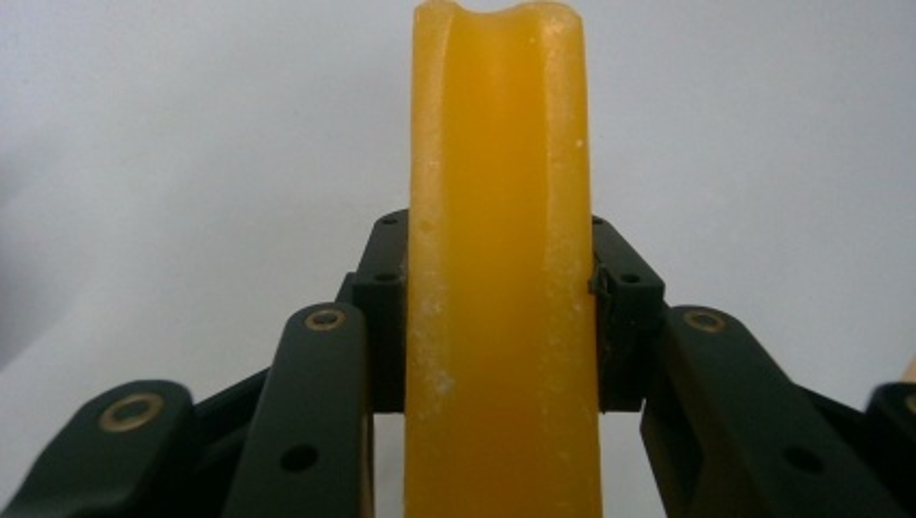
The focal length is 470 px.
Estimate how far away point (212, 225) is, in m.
0.183
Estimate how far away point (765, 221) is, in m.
0.208
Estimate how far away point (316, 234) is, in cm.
18.6
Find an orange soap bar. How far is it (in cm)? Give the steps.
Position in the image: (500, 411)
Endpoints: (409, 258), (590, 258)
Size in the image = 590 - 409 = 181 px
True size ≈ 3.3 cm
Distance from the camera = focal length · true size / size in the image = 470 · 3.3 / 181 = 8.6 cm
